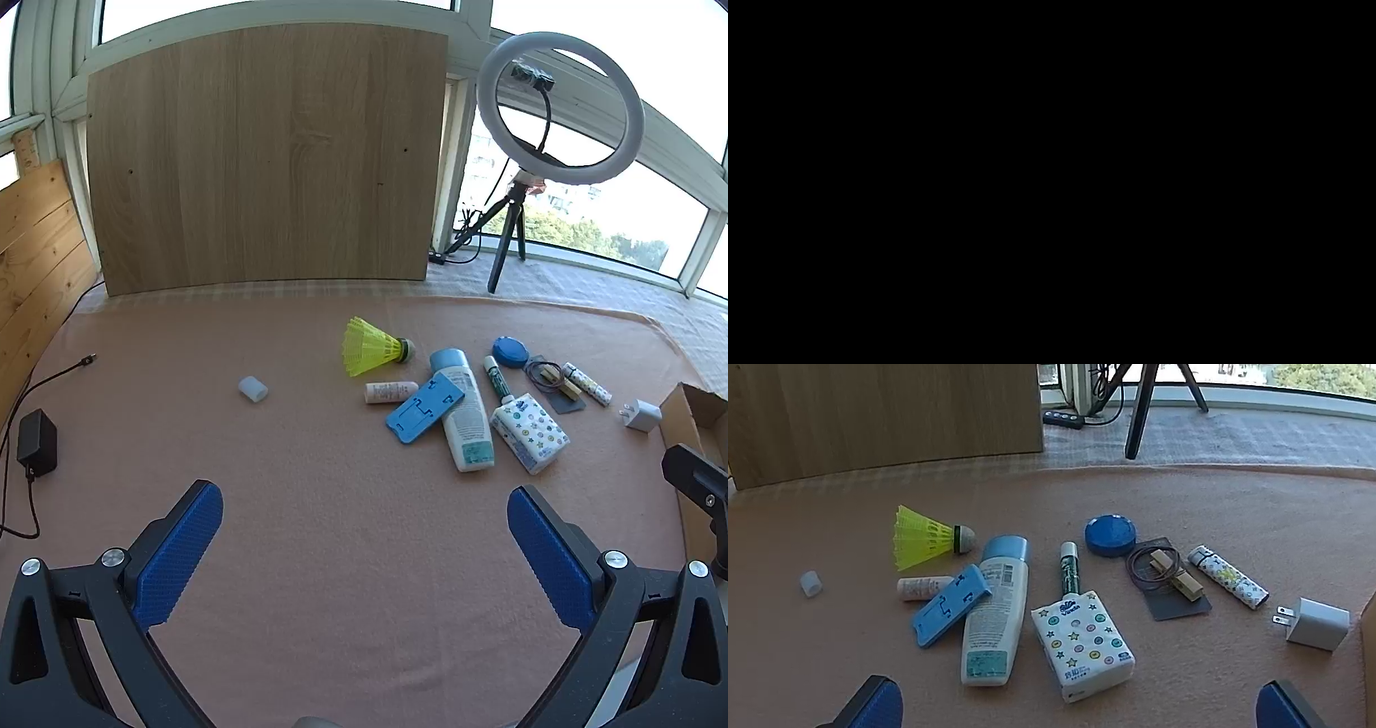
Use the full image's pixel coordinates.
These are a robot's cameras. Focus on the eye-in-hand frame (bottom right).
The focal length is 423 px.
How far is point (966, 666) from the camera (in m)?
0.302
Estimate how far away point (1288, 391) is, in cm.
64.1
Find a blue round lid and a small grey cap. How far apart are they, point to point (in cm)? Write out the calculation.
Blue round lid: pixel (1110, 536), depth ≈ 40.0 cm
Small grey cap: pixel (810, 582), depth ≈ 38.1 cm
Gap in the image plane ≈ 31.5 cm
Depth gap = 40.0 − 38.1 = 1.9 cm
Total distance = √(gap in the image plane² + depth gap²) = √(31.5² + 1.9²) = 31.6 cm
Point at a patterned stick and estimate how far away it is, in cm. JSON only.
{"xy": [1228, 585], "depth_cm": 35.7}
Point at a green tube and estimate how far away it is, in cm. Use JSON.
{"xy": [1070, 568], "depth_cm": 37.2}
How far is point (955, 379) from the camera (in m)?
0.483
